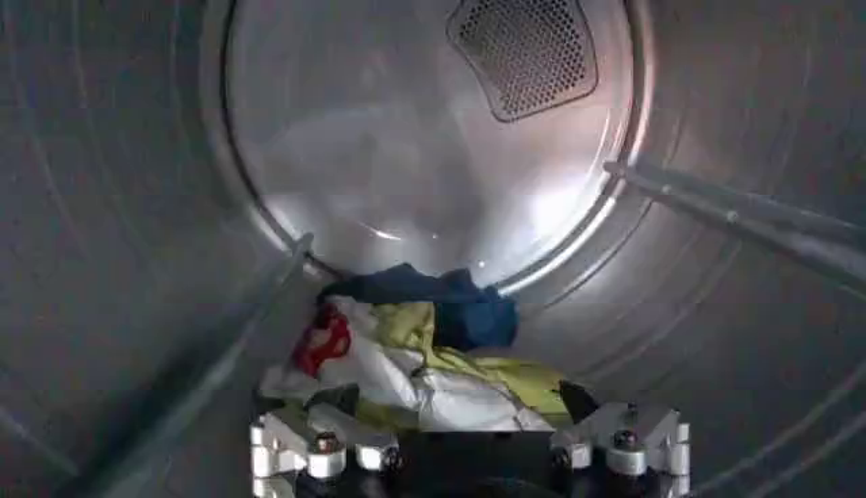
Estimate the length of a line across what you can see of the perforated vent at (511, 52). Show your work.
Physical size ≈ 15.9 cm
Endpoints: (470, 66), (588, 27)
Apparent size = √((588 − 470)² + (66 − 27)²) = 124 px
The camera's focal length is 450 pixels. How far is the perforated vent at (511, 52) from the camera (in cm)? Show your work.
Depth = focal length × physical size / apparent size = 450 × 15.9 / 124 = 57.7 cm
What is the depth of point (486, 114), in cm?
62.4
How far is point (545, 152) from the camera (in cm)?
63.0
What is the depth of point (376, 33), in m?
0.585
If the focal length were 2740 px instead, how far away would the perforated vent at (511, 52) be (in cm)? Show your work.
Depth = focal length × physical size / apparent size = 2740 × 15.9 / 124 = 351.3 cm
